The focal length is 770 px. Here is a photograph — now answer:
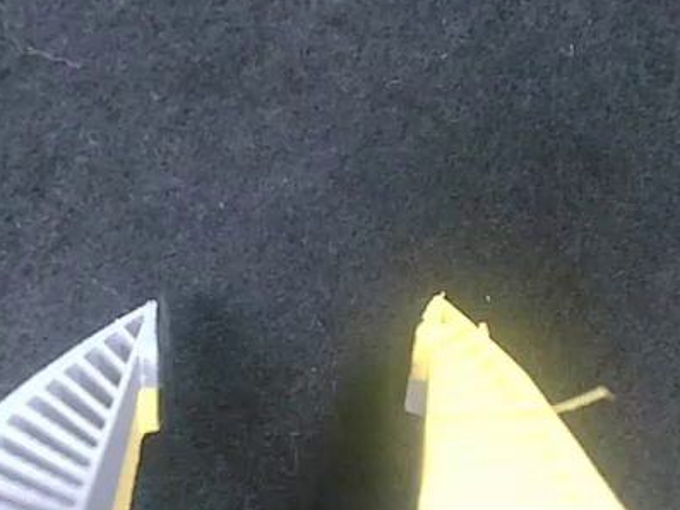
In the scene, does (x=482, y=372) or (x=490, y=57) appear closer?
(x=482, y=372)

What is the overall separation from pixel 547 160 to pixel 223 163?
6.6 cm

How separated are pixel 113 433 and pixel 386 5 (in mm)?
93

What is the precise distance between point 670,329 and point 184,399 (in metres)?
0.103

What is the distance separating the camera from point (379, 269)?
0.498 ft

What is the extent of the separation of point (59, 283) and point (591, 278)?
10.6cm

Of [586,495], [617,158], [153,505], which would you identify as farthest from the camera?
[617,158]

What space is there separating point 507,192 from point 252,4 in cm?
6.2

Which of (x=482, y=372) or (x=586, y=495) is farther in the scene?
(x=482, y=372)

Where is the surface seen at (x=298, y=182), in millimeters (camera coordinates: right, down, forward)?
(-8, -14, 146)

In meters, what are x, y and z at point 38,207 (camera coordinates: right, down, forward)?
(-0.053, -0.008, 0.132)

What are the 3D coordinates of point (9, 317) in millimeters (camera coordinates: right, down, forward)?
(-58, 11, 132)

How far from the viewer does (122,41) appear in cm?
13.4

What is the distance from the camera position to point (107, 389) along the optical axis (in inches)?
4.25

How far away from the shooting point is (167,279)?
0.140m

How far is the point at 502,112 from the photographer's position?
0.511ft

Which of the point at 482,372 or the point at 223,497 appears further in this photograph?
the point at 223,497

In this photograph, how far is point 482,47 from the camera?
0.503ft

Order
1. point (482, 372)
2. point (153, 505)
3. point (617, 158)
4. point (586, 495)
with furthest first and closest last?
point (617, 158)
point (153, 505)
point (482, 372)
point (586, 495)

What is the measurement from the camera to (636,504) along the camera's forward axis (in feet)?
0.566

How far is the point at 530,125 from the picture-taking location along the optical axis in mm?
158

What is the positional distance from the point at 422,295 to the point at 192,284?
4.5 cm

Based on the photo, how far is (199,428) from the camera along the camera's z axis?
0.474ft
